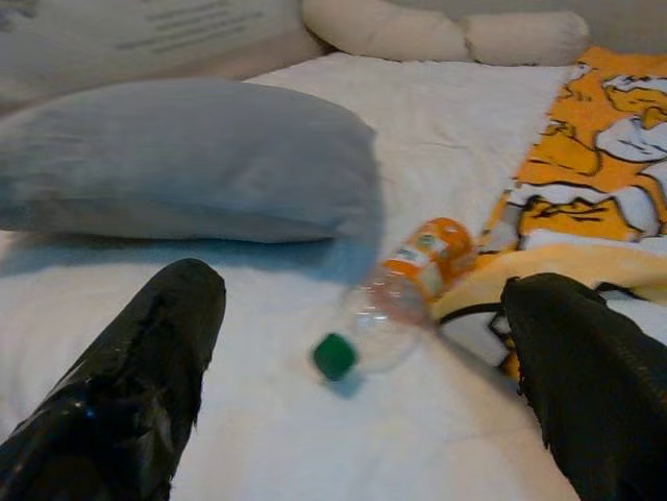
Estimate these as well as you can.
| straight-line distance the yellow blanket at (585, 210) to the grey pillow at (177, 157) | 15.5 in |
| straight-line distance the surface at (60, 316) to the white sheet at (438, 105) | 26.4 in |
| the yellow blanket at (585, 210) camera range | 16.6 in |
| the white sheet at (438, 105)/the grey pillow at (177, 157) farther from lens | the white sheet |
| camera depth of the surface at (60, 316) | 15.0 in |
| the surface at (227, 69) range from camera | 39.2 in |
